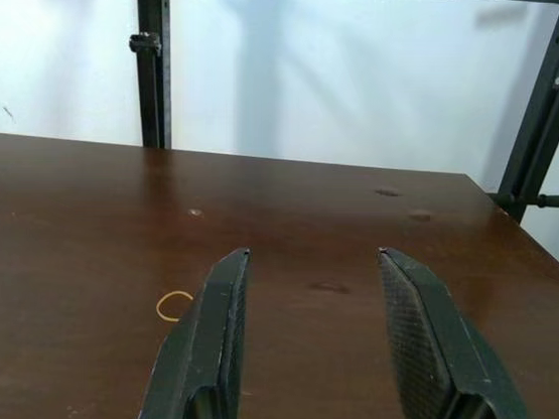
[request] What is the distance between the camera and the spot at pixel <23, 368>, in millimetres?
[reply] It's roughly 254 mm from the lens.
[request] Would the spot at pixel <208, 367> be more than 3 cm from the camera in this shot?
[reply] Yes.
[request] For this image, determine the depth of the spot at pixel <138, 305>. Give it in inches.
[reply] I'd estimate 12.7 in.
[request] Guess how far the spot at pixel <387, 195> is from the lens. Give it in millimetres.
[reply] Estimated at 604 mm.
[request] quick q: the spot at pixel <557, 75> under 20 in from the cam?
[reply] No.
